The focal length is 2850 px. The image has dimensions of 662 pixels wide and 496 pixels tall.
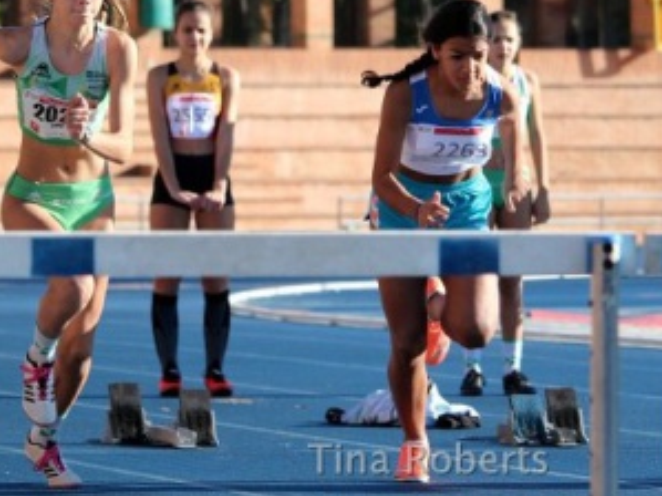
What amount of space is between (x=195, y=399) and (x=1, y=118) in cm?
3268

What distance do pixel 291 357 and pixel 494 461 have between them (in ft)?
24.9

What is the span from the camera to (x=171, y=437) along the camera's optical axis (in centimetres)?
1263

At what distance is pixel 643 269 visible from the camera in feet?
23.8

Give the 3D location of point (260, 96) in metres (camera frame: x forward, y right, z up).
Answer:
(46.37, -1.15, 2.46)

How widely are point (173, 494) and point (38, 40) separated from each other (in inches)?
72.4

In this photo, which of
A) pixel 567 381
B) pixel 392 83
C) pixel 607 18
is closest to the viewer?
pixel 392 83

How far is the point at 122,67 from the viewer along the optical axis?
36.1ft

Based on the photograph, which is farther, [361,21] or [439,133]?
[361,21]

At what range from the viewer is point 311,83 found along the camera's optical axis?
4681cm

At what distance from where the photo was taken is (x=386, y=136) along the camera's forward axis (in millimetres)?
10626

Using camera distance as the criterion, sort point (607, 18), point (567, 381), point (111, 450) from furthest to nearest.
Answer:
point (607, 18), point (567, 381), point (111, 450)

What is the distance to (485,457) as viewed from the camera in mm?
12113

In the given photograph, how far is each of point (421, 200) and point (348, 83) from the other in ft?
119

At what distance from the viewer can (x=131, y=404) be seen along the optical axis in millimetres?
12762

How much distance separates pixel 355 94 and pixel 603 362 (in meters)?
39.9

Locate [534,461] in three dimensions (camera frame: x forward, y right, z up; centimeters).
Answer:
(1197, 86, -90)

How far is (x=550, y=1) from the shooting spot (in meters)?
52.8

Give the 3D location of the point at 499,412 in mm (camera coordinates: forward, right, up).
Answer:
(14459, 853, -836)

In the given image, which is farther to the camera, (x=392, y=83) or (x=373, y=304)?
(x=373, y=304)

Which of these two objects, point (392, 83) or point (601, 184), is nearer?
point (392, 83)

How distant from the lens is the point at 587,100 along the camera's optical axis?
4800 centimetres

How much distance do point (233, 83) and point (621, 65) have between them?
1342 inches
